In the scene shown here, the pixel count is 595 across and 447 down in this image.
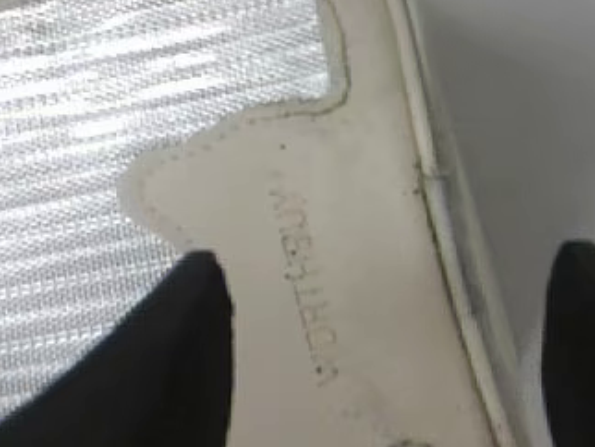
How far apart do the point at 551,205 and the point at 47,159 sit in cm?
16.6

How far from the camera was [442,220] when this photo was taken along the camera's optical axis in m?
0.188

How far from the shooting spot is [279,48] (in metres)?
0.201

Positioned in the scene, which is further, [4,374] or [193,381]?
[4,374]

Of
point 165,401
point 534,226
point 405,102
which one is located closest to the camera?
point 165,401

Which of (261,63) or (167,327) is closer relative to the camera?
(167,327)

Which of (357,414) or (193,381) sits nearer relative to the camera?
(193,381)

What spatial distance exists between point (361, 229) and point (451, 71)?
5.08 inches

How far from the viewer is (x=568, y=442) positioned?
111 mm

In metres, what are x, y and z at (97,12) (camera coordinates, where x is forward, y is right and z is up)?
(0.211, -0.046, 0.049)

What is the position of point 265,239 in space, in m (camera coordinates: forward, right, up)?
(0.203, -0.007, -0.003)

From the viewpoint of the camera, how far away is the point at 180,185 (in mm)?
208

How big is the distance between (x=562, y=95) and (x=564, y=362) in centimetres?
20.6

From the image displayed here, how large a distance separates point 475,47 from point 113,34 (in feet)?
0.460

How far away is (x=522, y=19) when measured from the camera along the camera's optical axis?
0.300 metres

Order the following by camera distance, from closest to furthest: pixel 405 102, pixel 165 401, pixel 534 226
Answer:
pixel 165 401 → pixel 405 102 → pixel 534 226

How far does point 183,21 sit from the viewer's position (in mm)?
207

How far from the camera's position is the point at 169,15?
20.7 centimetres

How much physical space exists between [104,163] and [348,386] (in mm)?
74

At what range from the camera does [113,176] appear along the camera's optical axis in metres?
0.212

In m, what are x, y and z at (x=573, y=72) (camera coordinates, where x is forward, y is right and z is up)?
(0.297, 0.093, 0.051)

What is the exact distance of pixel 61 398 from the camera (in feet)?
0.288

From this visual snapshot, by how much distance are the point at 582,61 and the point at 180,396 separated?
0.776 ft
